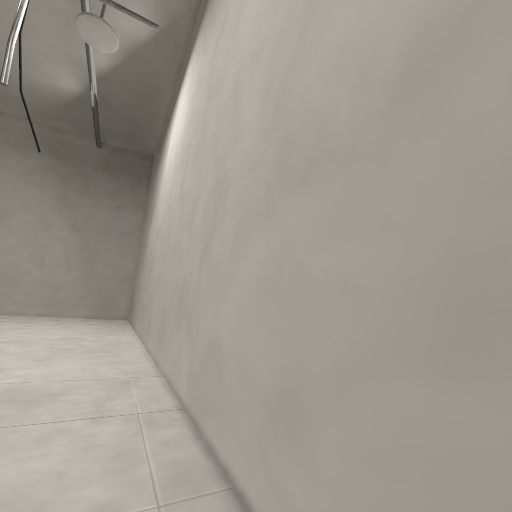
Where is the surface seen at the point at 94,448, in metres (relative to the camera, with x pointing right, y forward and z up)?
(-0.536, 0.882, -0.638)

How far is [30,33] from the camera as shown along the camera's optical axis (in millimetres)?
3804

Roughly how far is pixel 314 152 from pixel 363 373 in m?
0.496

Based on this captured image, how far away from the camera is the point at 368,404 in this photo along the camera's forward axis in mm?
417

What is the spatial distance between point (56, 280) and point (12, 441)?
19.008 feet

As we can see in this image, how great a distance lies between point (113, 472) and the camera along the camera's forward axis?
0.768m

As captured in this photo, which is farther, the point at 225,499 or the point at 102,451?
the point at 102,451

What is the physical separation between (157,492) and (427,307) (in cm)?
81.6

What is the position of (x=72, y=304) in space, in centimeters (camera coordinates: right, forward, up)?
(-390.8, 566.2, -103.3)

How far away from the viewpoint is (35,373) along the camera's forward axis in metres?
1.638

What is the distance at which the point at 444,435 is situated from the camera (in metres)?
0.322

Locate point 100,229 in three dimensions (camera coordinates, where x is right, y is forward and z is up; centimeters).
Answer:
(-356.7, 610.0, 60.8)

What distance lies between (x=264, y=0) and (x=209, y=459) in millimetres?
1808

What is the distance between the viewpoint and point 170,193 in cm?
291.5

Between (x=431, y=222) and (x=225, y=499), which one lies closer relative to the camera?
(x=431, y=222)

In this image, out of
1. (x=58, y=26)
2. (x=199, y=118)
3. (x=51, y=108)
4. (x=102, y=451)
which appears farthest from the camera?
(x=51, y=108)

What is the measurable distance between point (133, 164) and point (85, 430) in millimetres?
6803

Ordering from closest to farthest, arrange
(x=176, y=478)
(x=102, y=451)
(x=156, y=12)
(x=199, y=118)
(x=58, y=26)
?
(x=176, y=478) < (x=102, y=451) < (x=199, y=118) < (x=156, y=12) < (x=58, y=26)

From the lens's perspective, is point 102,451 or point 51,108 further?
point 51,108

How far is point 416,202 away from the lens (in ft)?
1.311

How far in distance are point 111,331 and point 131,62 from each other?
13.587 feet

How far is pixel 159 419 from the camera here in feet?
3.721

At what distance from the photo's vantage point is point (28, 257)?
5.423m
